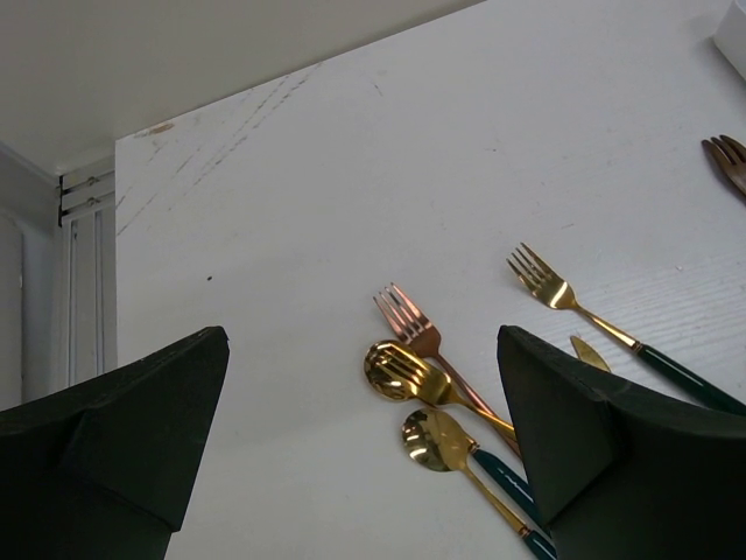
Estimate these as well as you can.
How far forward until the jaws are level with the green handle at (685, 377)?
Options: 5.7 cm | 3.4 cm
5.7 cm
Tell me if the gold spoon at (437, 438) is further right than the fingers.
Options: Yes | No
Yes
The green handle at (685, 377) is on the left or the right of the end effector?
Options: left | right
right
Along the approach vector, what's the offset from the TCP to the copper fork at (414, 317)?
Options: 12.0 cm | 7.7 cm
12.0 cm
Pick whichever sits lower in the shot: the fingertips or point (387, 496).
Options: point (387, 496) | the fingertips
point (387, 496)
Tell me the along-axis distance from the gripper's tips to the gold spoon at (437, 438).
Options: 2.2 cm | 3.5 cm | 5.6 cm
3.5 cm
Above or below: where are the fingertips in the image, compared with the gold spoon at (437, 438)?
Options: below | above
above
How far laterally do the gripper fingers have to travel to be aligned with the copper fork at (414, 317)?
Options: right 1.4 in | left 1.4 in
right 1.4 in
